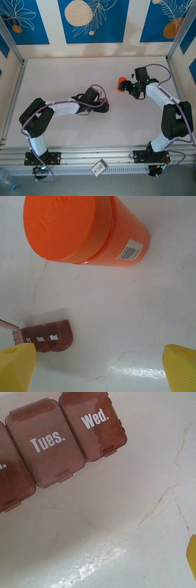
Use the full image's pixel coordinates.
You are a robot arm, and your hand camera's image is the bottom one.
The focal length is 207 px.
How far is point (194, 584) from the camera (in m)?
0.153
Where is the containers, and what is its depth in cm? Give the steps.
Location: (33, 456)
Edge pixels: (27, 404), (64, 480)
Apparent span = sqrt((64 - 27)^2 + (480 - 404)^2) = 85 px
Real span: about 4.1 cm
Depth = focal length * real span / apparent span = 207 * 4.1 / 85 = 10.0 cm
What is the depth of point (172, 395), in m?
0.160
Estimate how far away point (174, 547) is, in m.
0.149
